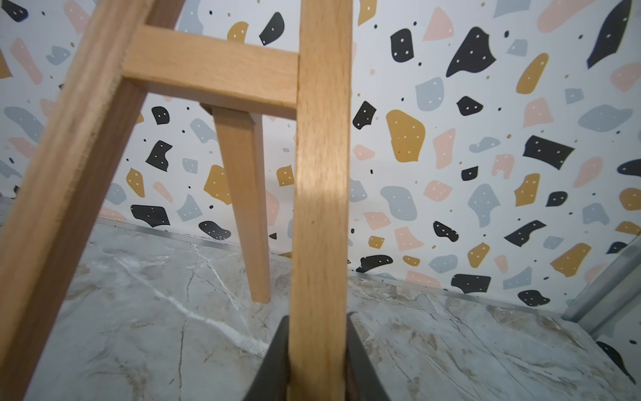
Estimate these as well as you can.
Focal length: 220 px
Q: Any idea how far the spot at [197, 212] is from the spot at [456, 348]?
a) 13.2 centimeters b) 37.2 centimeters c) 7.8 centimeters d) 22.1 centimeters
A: b)
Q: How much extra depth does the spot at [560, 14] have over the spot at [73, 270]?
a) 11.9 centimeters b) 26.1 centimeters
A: a)
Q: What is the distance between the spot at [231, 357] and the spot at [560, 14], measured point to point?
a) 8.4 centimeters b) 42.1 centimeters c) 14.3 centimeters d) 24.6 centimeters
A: b)
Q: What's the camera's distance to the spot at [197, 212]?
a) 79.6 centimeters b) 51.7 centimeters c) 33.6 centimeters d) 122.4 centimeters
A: c)
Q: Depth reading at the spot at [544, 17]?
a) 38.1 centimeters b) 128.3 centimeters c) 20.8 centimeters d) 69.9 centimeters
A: c)
